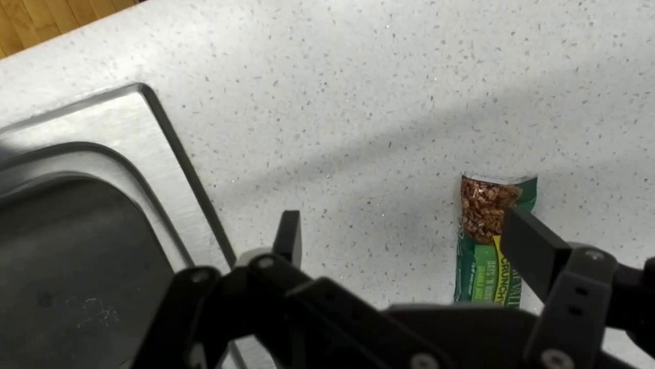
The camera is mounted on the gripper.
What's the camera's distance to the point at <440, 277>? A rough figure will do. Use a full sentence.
Looking through the camera, the point at <440, 277> is about 277 mm away.
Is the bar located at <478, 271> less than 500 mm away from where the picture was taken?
yes
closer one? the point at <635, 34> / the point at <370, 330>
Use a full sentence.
From the camera's viewpoint, the closer of the point at <635, 34> and the point at <370, 330> is the point at <370, 330>.
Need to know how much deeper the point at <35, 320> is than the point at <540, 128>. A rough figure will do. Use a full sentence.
The difference in camera distance, the point at <35, 320> minus the point at <540, 128>, is 185 mm.
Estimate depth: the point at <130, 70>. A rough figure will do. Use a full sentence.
Judging by eye, the point at <130, 70> is 242 mm from the camera.
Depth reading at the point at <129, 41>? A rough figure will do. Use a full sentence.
The point at <129, 41> is at a depth of 238 mm.
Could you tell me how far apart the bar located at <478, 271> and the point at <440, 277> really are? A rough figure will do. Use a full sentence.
The vector from the bar located at <478, 271> to the point at <440, 277> has a length of 34 mm.
